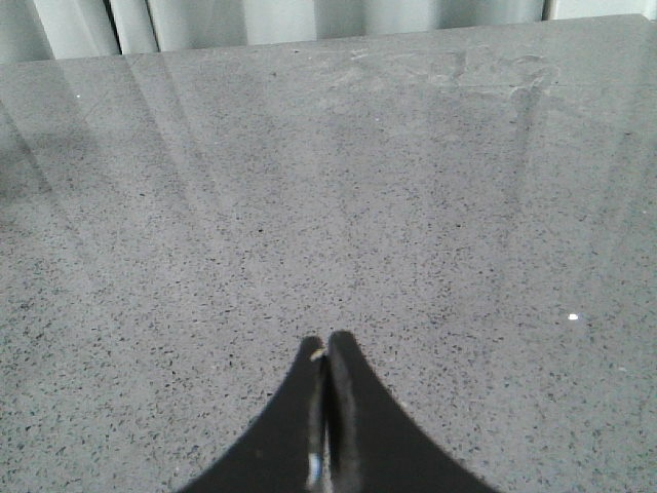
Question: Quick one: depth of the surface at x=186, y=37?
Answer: around 0.722 m

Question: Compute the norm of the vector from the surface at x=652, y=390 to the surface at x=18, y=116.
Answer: around 0.660 m

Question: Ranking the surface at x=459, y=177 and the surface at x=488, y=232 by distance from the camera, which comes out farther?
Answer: the surface at x=459, y=177

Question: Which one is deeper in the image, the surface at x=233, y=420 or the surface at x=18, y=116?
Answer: the surface at x=18, y=116

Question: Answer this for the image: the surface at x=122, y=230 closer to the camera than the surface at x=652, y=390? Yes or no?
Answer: no

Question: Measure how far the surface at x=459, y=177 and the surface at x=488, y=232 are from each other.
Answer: around 0.073 m

